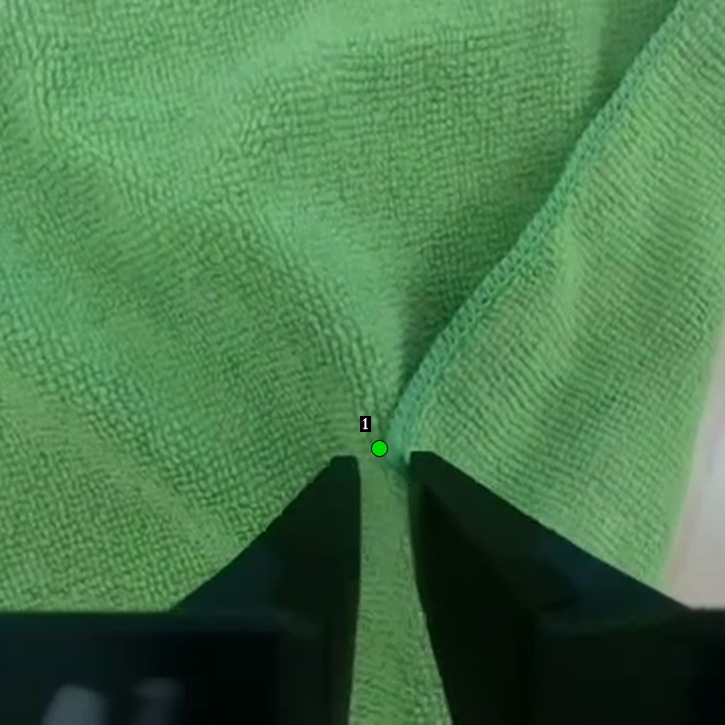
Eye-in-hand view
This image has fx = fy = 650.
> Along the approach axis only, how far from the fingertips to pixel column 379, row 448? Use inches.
1 inch.
